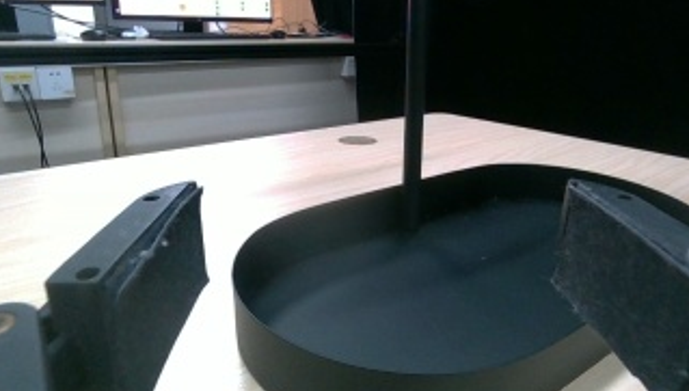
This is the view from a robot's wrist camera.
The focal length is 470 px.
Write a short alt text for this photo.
A robot gripper's two dark jaws in front of a black, rounded container with an upright pole on a desk.
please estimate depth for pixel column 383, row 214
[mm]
317
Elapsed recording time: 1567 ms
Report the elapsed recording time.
The elapsed recording time is 1567 ms.
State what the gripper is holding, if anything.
The gripper is open and isn't holding anything.
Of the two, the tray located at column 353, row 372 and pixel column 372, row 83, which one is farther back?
pixel column 372, row 83
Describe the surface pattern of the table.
The table has a pale, light wood-grain surface.
